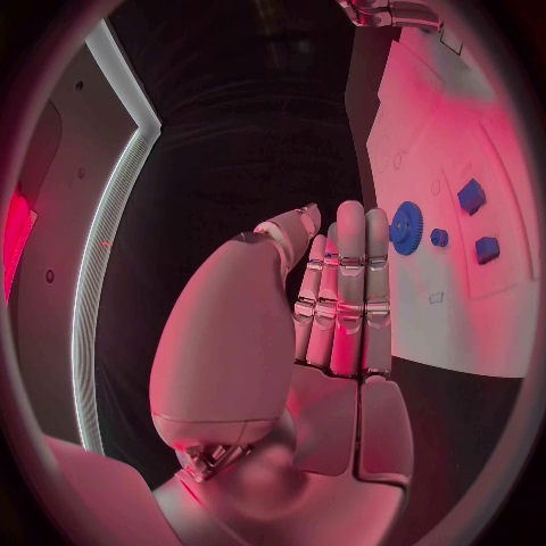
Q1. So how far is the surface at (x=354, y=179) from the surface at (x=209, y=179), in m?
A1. Looks like 0.760 metres.

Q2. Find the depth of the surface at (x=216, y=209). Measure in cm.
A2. Its depth is about 70.8 centimetres.

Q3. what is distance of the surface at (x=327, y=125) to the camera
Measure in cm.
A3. I'd estimate 69.9 centimetres.

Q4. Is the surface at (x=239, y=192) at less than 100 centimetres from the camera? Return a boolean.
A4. true

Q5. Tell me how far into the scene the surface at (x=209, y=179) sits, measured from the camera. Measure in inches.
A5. It's about 29.2 inches away.

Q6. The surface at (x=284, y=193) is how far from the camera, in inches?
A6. Looks like 26.6 inches.

